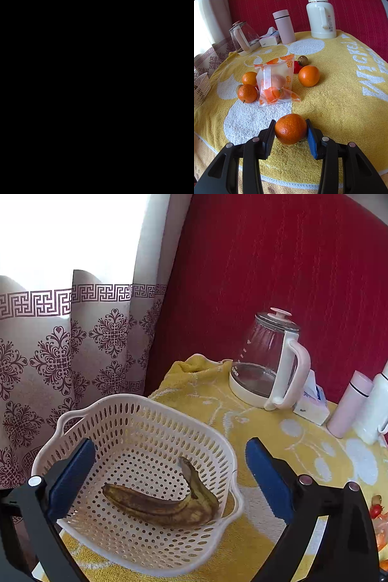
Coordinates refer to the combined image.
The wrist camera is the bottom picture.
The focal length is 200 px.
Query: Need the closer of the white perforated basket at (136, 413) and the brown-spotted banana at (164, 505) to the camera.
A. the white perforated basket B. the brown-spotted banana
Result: B
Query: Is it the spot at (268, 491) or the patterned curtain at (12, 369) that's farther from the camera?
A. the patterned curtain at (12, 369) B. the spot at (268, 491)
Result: A
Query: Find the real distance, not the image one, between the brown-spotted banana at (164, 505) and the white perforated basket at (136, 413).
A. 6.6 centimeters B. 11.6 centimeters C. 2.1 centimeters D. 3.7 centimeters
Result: B
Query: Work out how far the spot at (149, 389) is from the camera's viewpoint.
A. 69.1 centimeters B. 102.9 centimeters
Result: B
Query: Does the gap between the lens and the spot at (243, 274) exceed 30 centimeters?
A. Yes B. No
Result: A
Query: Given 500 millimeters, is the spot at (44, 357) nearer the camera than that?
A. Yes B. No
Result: A
